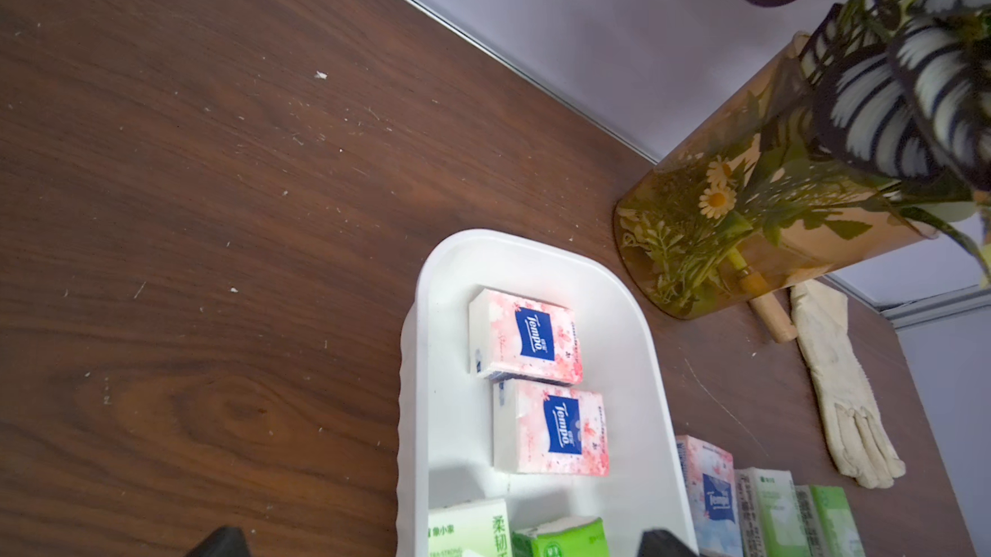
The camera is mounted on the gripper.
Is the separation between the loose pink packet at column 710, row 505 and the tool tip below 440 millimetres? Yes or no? Yes.
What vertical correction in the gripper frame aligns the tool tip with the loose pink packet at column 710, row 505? 150 millimetres down.
